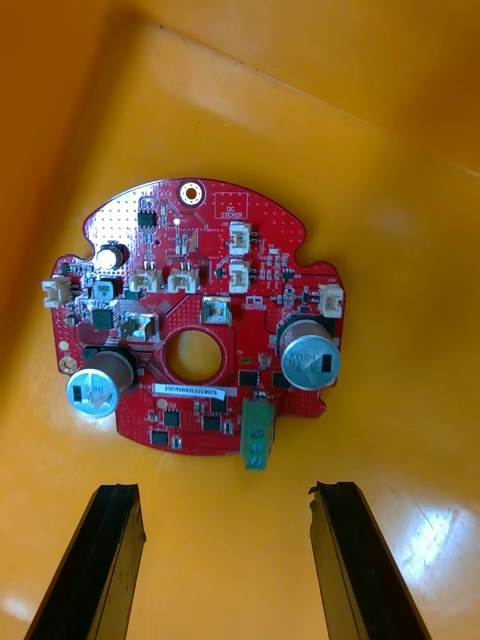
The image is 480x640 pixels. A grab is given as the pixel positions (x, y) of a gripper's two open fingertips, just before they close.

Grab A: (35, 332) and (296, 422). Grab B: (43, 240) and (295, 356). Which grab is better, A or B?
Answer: A

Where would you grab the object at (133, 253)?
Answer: [[136, 424], [203, 157]]

